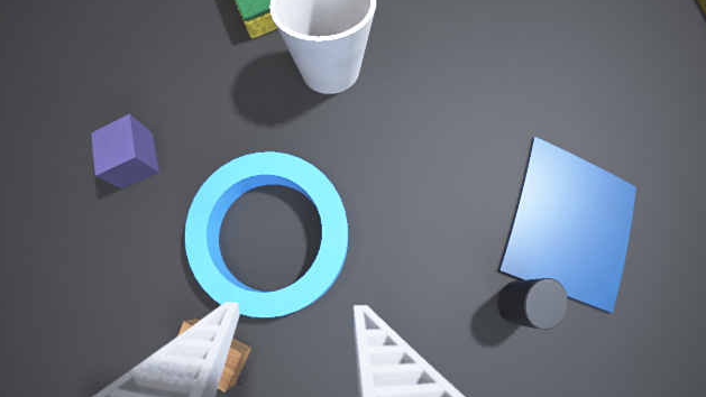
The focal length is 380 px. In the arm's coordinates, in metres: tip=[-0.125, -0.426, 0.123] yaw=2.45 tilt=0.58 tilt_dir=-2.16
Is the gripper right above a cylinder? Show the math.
Cylinder: pixel (533, 303)
Spot straight below the gripper: (326, 298)
Gap right in the picture ≈ 0.124 m
Gap up in the picture ≈ -0.007 m
Picture right, in the arm's axes = (cos(yaw), sin(yaw)) = (cos(2.45), sin(2.45)) = (-0.770, 0.638)
Picture up, in the arm's axes = (-sin(yaw), cos(yaw)) = (-0.638, -0.770)
Move = gap right × picture right + gap up × picture up = 0.124 × (-0.770, 0.638) + (-0.007) × (-0.638, -0.770) = (-0.091, 0.085) m
Target = tip + move = (-0.125, -0.426) + (-0.091, 0.085) = (-0.216, -0.341) m
Distance to move = √((-0.091)² + 0.085²) = 0.125 m
Lined up (within 0.02 m)? 0.125 ≥ 0.02, so no
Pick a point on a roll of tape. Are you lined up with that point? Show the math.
Roll of tape: pixel (226, 195)
Spot straight below the gripper: (326, 298)
Gap right in the picture ≈ -0.067 m
Gap up in the picture ≈ 0.067 m
Picture right, in the arm's axes = (cos(yaw), sin(yaw)) = (cos(2.45), sin(2.45)) = (-0.770, 0.638)
Picture up, in the arm's axes = (-sin(yaw), cos(yaw)) = (-0.638, -0.770)
Move = gap right × picture right + gap up × picture up = -0.067 × (-0.770, 0.638) + 0.067 × (-0.638, -0.770) = (0.009, -0.094) m
Target = tip + move = (-0.125, -0.426) + (0.009, -0.094) = (-0.116, -0.520) m
Distance to move = √(0.009² + (-0.094)²) = 0.094 m
Lined up (within 0.02 m)? 0.094 ≥ 0.02, so no
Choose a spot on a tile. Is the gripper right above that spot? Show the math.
Tile: pixel (570, 225)
Spot straight below the gripper: (326, 298)
Gap right in the picture ≈ 0.182 m
Gap up in the picture ≈ 0.044 m
Picture right, in the arm's axes = (cos(yaw), sin(yaw)) = (cos(2.45), sin(2.45)) = (-0.770, 0.638)
Picture up, in the arm's axes = (-sin(yaw), cos(yaw)) = (-0.638, -0.770)
Move = gap right × picture right + gap up × picture up = 0.182 × (-0.770, 0.638) + 0.044 × (-0.638, -0.770) = (-0.168, 0.082) m
Target = tip + move = (-0.125, -0.426) + (-0.168, 0.082) = (-0.293, -0.344) m
Distance to move = √((-0.168)² + 0.082²) = 0.187 m
Lined up (within 0.02 m)? 0.187 ≥ 0.02, so no
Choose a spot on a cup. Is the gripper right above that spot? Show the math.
Cup: pixel (322, 15)
Spot straight below the gripper: (326, 298)
Gap right in the picture ≈ -0.001 m
Gap up in the picture ≈ 0.198 m
Picture right, in the arm's axes = (cos(yaw), sin(yaw)) = (cos(2.45), sin(2.45)) = (-0.770, 0.638)
Picture up, in the arm's axes = (-sin(yaw), cos(yaw)) = (-0.638, -0.770)
Move = gap right × picture right + gap up × picture up = -0.001 × (-0.770, 0.638) + 0.198 × (-0.638, -0.770) = (-0.126, -0.153) m
Target = tip + move = (-0.125, -0.426) + (-0.126, -0.153) = (-0.251, -0.579) m
Distance to move = √((-0.126)² + (-0.153)²) = 0.198 m
Lined up (within 0.02 m)? 0.198 ≥ 0.02, so no
